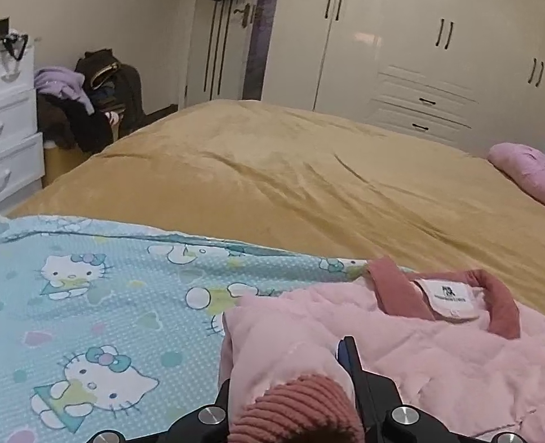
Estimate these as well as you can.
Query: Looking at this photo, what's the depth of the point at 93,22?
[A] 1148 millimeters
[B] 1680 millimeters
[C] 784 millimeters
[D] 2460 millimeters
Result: B
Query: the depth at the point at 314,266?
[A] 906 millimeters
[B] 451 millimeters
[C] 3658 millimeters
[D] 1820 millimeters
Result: B
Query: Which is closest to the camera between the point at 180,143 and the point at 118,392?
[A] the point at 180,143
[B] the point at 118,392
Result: B
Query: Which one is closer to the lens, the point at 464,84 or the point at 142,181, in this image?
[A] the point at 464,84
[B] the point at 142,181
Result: B
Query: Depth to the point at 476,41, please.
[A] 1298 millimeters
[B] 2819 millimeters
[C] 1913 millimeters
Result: C
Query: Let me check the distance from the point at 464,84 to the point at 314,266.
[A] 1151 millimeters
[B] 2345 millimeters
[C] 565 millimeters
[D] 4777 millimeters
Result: B
